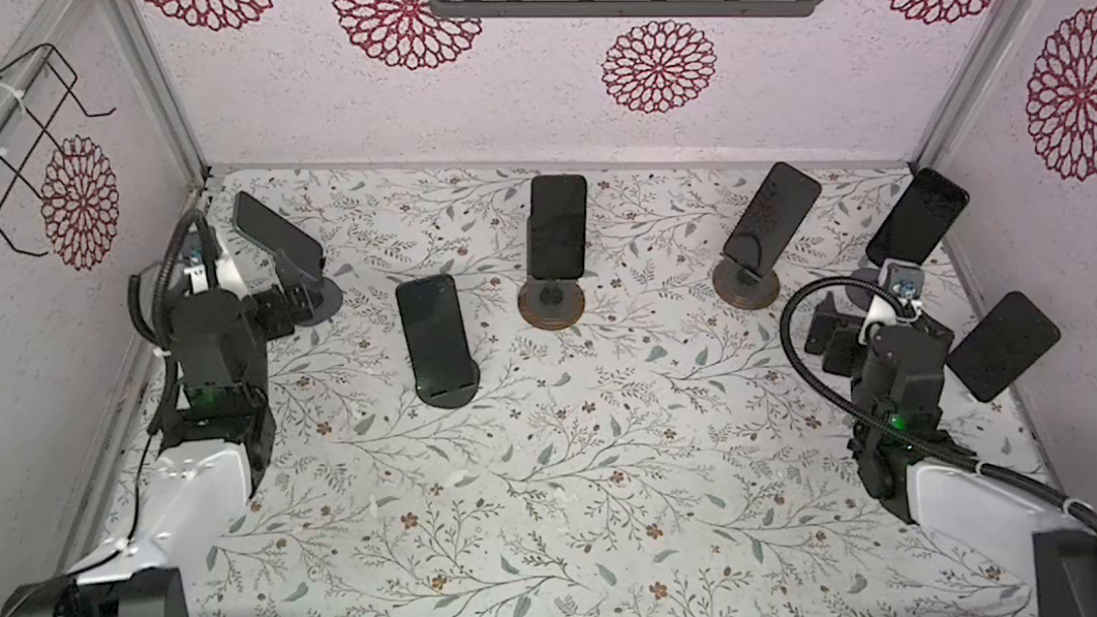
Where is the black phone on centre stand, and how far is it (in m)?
(555, 239), 0.998 m
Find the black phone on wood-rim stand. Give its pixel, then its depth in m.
(765, 229), 1.023 m
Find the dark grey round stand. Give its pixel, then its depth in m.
(451, 384), 0.933 m
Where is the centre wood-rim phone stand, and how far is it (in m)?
(547, 305), 1.063 m
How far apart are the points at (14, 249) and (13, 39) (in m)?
0.250
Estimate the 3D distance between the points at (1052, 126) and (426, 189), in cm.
87.3
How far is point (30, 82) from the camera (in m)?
0.819
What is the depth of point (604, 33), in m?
1.106
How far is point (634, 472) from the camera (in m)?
0.918
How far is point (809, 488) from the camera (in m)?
0.905
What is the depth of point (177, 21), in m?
1.065
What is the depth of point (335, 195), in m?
1.206
